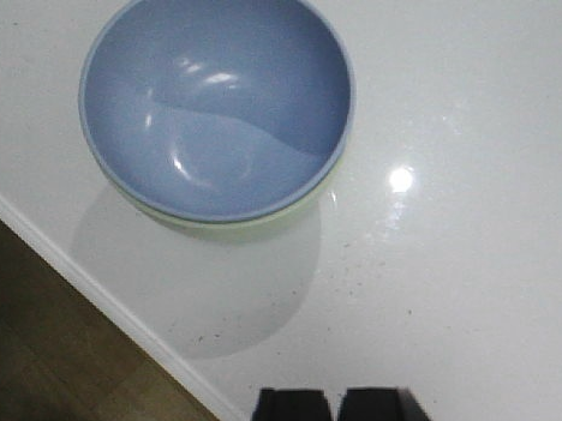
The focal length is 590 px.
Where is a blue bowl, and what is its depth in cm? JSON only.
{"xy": [216, 101], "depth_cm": 35.3}
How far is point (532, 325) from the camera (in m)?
0.335
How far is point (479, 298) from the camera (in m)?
0.339
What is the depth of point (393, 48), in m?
0.407
